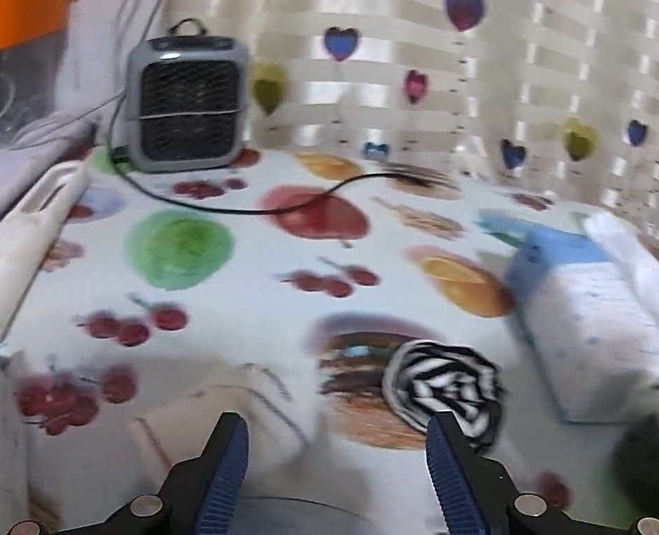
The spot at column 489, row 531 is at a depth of 6.6 cm.
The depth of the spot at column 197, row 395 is 15.8 cm.
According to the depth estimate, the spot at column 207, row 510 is 7.4 cm from the camera.
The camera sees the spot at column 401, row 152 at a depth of 58.6 cm.
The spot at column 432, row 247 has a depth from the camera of 36.2 cm.
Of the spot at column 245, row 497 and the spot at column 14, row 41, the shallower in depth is the spot at column 245, row 497.
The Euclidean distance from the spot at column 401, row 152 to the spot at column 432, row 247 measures 26.7 cm.
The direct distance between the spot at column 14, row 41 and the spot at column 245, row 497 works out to 55.1 cm.
